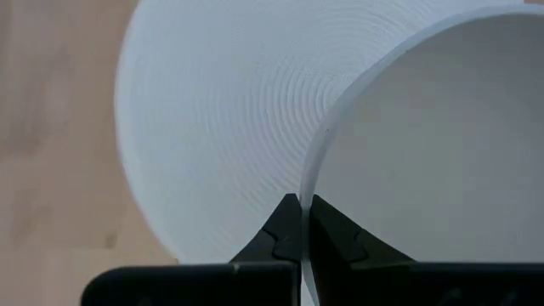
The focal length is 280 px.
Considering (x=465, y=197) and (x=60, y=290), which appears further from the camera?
(x=60, y=290)

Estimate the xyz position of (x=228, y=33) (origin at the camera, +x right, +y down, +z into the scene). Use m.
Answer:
(-0.036, -0.095, 0.213)

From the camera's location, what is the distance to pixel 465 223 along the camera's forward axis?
0.430ft

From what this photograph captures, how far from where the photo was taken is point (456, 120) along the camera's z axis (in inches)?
4.88

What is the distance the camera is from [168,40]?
208mm

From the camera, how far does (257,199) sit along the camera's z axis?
0.698ft

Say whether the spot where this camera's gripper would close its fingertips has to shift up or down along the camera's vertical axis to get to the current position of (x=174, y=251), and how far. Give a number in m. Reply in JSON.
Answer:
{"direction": "down", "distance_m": 0.052}

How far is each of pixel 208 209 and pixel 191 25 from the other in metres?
0.141

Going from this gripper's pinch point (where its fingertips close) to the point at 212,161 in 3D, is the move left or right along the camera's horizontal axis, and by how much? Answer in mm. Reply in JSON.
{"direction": "left", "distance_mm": 57}

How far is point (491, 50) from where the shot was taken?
0.120 m

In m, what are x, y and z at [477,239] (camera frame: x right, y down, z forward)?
(0.099, 0.041, 0.133)

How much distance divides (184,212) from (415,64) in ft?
0.576

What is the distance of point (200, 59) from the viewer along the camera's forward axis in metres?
0.210

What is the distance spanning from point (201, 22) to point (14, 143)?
0.528ft

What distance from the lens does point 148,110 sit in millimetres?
204

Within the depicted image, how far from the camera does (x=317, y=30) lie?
22.2 cm

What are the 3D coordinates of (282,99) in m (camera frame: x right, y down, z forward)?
(0.007, -0.045, 0.217)

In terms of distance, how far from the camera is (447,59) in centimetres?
11.9

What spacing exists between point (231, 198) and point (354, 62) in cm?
14.7

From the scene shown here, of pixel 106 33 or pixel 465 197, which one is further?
pixel 106 33

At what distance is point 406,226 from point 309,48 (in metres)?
0.154

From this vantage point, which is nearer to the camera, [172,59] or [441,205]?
[441,205]

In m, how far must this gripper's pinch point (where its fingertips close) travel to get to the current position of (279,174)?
0.106

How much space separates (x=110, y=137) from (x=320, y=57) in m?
0.172

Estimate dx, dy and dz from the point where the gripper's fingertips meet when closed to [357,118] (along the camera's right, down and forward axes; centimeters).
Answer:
(2.5, -3.5, 0.8)
